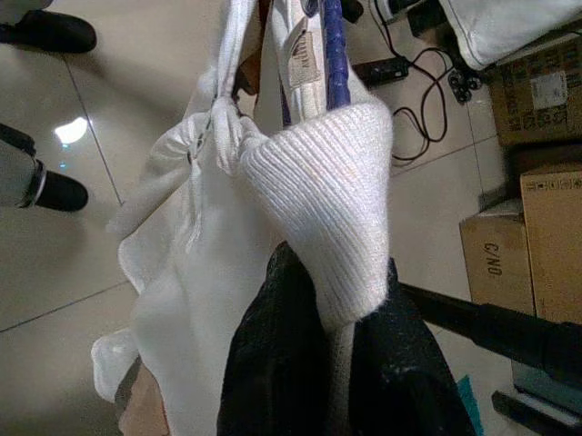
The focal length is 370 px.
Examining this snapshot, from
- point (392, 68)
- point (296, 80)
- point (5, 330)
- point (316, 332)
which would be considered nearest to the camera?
point (316, 332)

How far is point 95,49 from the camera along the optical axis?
738 mm

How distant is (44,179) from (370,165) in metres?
0.57

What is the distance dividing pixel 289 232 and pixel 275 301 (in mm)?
12

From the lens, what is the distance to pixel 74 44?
0.69 metres

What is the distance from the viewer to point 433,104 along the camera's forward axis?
3.701ft

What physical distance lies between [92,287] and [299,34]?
79.3 centimetres

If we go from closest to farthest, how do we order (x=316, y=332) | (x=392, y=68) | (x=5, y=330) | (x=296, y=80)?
1. (x=316, y=332)
2. (x=296, y=80)
3. (x=5, y=330)
4. (x=392, y=68)

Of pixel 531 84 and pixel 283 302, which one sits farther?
pixel 531 84

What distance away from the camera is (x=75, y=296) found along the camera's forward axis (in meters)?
0.74

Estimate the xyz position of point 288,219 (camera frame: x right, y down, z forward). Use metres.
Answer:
(-0.001, 0.001, 0.063)

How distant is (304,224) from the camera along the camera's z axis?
61 mm

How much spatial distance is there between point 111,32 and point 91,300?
1.838 ft

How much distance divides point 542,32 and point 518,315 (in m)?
0.49

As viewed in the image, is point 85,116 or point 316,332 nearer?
point 316,332

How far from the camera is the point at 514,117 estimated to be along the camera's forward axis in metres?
1.19

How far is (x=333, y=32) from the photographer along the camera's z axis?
0.09 meters

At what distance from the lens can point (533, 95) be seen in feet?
3.67

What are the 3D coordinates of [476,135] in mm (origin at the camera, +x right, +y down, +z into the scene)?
(620, -264, 1216)

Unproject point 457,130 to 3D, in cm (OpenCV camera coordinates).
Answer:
(54.1, -27.3, 117.8)

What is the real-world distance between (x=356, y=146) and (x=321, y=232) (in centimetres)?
1.6

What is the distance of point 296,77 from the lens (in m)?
0.10

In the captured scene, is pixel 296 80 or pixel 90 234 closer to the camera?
pixel 296 80
